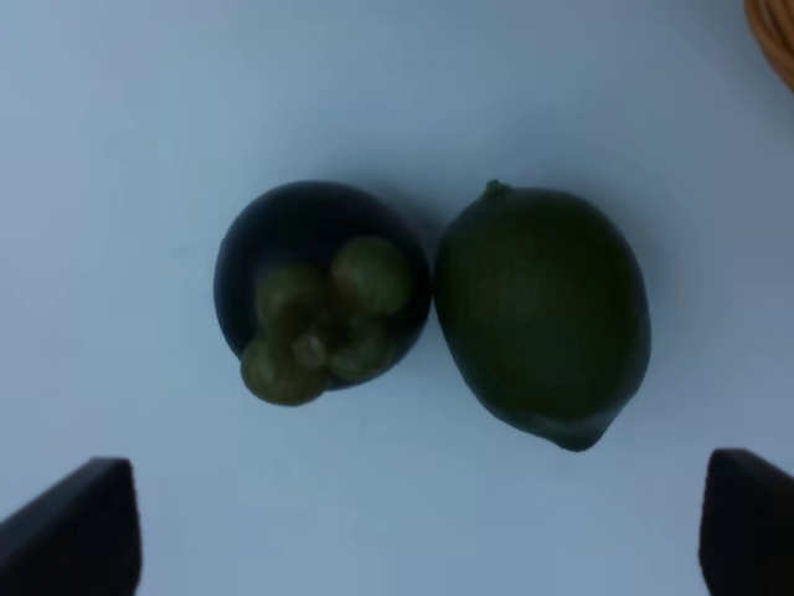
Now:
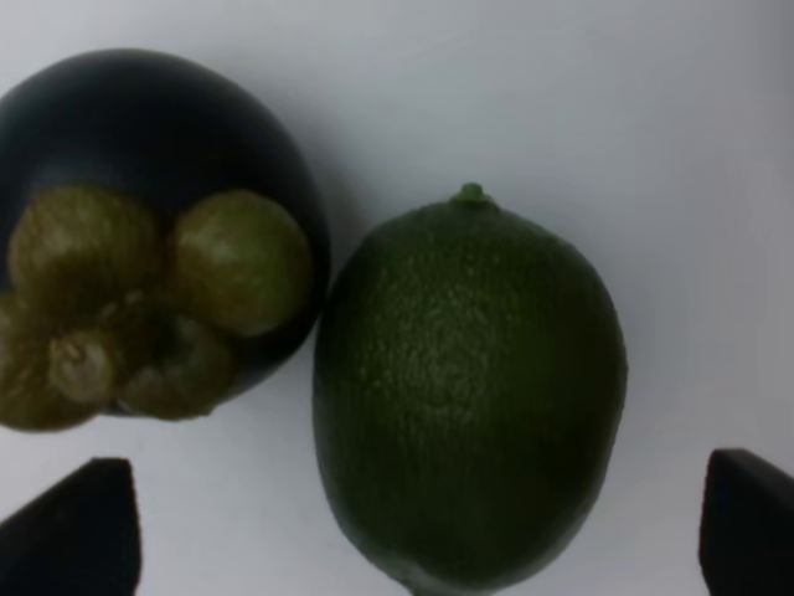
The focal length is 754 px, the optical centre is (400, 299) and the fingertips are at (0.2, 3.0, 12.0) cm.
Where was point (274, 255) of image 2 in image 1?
[384, 264]
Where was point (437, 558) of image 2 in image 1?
[553, 406]
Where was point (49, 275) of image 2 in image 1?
[279, 315]
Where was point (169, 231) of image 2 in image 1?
[328, 273]
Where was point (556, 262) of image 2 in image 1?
[553, 206]
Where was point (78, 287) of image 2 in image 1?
[295, 318]
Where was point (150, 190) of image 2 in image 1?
[311, 255]
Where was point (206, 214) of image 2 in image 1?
[342, 256]
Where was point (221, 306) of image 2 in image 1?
[367, 301]
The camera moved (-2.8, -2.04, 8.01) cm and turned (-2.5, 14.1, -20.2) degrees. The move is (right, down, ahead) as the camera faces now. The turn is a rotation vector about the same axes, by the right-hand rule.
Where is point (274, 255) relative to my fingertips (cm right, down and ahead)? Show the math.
Match in image 1: (384, 264)
Lens distortion: small
Corrected for the turn = (384, 264) rotated by (2.5, -14.1, 20.2) degrees = (217, 193)
Shift in y = 193 - 255 = -62 px
Pixels from centre = 193 - 299 = -106 px
Depth = (focal length * move down - pixels from centre * move ahead) / shift = (754 * (-2.04) - (-106) * 8.01) / (-62) = (-1538.16 - (-849.06)) / (-62) = -689.1 / (-62) = 11.1 cm
Right of the camera = (x - centre x) * depth / focal length = (274 - 400) * 11.1 / 754 = -1.9 cm
Down from the camera = (y - centre y) * depth / focal length = (255 - 299) * 11.1 / 754 = -0.6 cm
From the fingertips = (right, down, depth) - fingertips = (-1.9, -0.6, 11.1) - (0.2, 3.0, 12.0) = (-2.1, -3.6, -0.9) cm
Between the fingers? no
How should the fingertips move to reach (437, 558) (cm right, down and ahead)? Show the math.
Match in image 1: (553, 406)
Lens distortion: small
Corrected for the turn = (553, 406) rotated by (2.5, -14.1, 20.2) degrees = (329, 385)
Shift in y = 385 - 558 = -173 px
Pixels from centre = 385 - 299 = 86 px
Depth = (focal length * move down - pixels from centre * move ahead) / shift = (754 * (-2.04) - 86 * 8.01) / (-173) = (-1538.16 - 688.86) / (-173) = -2227.02 / (-173) = 12.9 cm
Right of the camera = (x - centre x) * depth / focal length = (437 - 400) * 12.9 / 754 = 0.6 cm
Down from the camera = (y - centre y) * depth / focal length = (558 - 299) * 12.9 / 754 = 4.4 cm
From the fingertips = (right, down, depth) - fingertips = (0.6, 4.4, 12.9) - (0.2, 3.0, 12.0) = (0.4, 1.4, 0.9) cm
Between the fingers? maybe
